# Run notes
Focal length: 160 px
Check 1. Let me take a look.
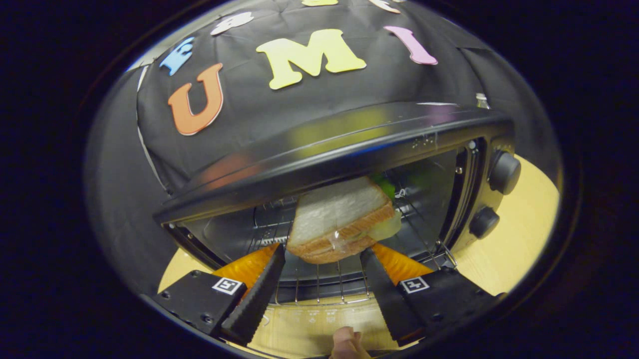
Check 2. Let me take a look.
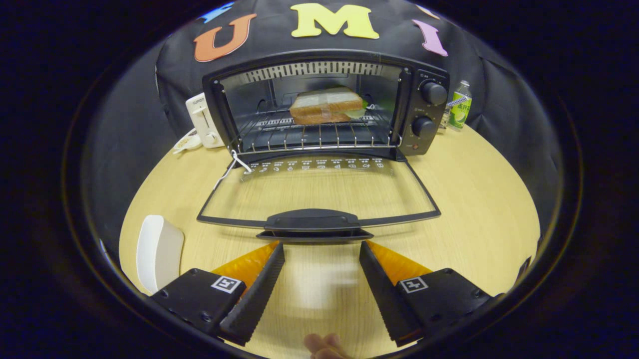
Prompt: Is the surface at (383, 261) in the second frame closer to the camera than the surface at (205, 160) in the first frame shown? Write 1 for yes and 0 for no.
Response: 1

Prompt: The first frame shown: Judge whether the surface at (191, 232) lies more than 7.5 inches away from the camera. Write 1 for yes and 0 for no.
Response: 0

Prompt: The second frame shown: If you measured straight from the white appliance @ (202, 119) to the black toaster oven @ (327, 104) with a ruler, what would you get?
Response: Approx. 9.8 inches.

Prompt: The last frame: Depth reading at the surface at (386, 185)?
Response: Approx. 8.4 inches.

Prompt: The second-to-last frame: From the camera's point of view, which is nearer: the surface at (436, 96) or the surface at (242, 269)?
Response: The surface at (242, 269).

